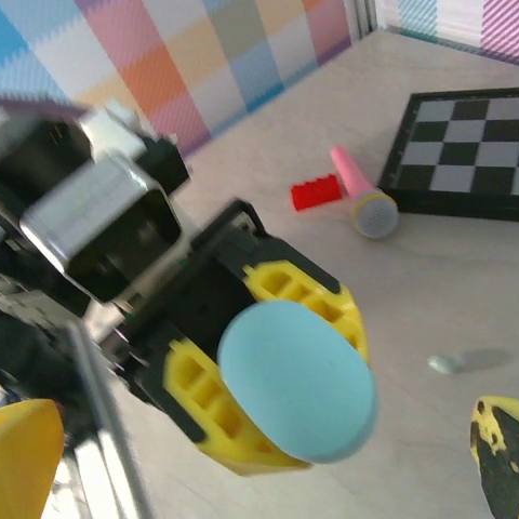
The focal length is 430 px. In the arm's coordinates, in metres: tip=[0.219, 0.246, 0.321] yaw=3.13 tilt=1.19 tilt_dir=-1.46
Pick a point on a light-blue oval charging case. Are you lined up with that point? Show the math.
Light-blue oval charging case: pixel (300, 381)
Where the gripper would land if lowered vertically: (308, 472)
Error right in the image ~ 0.002 m
Error up in the image ~ 0.025 m
Image right, in the arm's axes = (cos(yaw), sin(yaw)) = (cos(3.13), sin(3.13)) = (-1.000, 0.012)
Image up, in the arm's axes = (-sin(yaw), cos(yaw)) = (-0.012, -1.000)
Move = error right * image right + error up * image up = 0.002 * (-1.000, 0.012) + 0.025 * (-0.012, -1.000) = (-0.002, -0.025) m
Goal = tip + move = (0.219, 0.246) + (-0.002, -0.025) = (0.217, 0.221) m
Distance to move = sqrt((-0.002)**2 + (-0.025)**2) = 0.025 m
Lined up (within 0.02 m)? 0.025 >= 0.02, so no
